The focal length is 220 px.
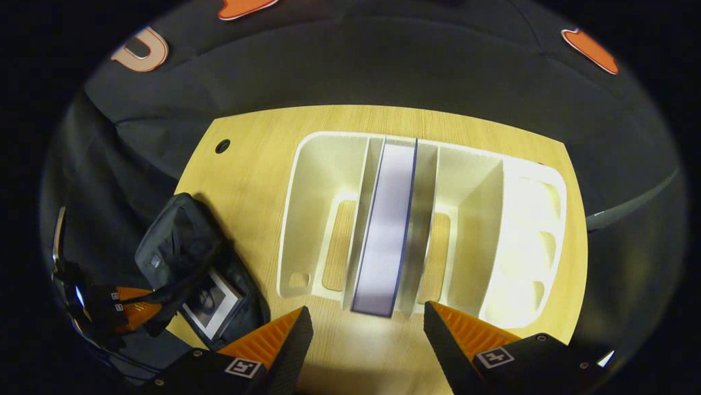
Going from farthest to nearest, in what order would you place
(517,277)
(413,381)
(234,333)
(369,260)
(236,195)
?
(236,195), (234,333), (413,381), (517,277), (369,260)

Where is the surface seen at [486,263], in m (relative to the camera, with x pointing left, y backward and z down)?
(-0.158, -0.207, 0.082)

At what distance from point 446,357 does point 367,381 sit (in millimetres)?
334

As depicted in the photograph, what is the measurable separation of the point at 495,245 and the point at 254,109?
26.27 inches

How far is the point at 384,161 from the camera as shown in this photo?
0.606 feet

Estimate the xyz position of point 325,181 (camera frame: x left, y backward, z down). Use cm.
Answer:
(4.0, -34.7, -3.0)

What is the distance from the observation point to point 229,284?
14.11 inches

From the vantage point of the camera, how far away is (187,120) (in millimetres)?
579

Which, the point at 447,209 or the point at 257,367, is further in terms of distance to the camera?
the point at 447,209

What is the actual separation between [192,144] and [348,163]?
782 mm

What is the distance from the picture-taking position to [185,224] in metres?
0.395

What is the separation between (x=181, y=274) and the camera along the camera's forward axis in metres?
0.313

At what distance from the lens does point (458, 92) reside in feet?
1.167

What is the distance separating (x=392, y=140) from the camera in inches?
9.49

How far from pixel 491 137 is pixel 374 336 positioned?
0.538m

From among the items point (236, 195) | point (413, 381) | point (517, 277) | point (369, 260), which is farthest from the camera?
point (236, 195)

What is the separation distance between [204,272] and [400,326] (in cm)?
39.3

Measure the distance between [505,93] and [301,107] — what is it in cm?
50.3

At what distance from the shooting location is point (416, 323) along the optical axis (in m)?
0.298

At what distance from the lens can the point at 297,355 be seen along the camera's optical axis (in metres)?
0.088

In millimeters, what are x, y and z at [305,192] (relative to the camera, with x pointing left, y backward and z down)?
(61, -295, -9)

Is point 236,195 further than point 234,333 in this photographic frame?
Yes
